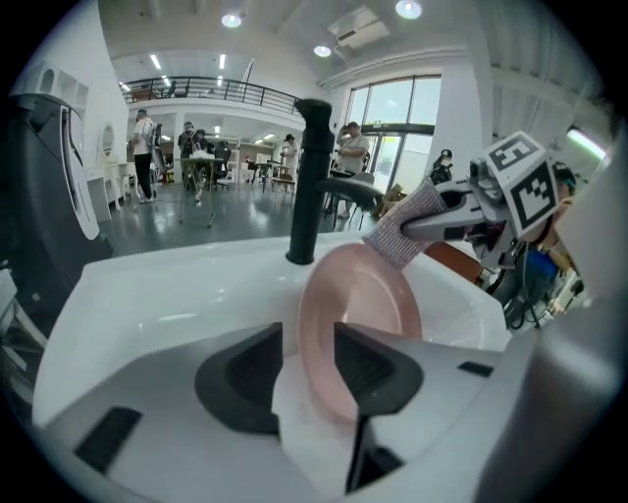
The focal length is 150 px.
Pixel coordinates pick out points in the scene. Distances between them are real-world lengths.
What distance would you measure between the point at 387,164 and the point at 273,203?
3.596 metres

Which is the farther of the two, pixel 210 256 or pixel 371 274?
pixel 371 274

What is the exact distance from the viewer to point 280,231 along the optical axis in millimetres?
1598

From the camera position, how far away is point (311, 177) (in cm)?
16.6

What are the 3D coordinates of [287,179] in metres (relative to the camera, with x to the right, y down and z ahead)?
(-0.436, -1.275, 2.462)

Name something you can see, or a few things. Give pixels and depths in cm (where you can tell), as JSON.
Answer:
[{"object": "faucet", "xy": [308, 181], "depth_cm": 16.9}, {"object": "scrubber", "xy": [394, 240], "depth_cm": 18.2}, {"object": "plate", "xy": [357, 296]}]

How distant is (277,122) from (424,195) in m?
6.160

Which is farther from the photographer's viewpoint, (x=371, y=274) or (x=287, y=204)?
(x=287, y=204)

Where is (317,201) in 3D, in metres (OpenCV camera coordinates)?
(0.008, -0.062, 0.182)

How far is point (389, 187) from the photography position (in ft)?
12.573

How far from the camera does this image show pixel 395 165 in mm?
3522

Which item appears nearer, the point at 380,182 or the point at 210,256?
the point at 210,256

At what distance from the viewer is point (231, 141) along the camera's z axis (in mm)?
4091

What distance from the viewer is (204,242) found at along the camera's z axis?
3.613ft

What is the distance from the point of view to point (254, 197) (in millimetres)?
2839

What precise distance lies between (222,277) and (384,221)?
0.719 ft

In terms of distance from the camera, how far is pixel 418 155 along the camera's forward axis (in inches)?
116.99

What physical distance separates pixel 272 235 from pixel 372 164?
4.416m
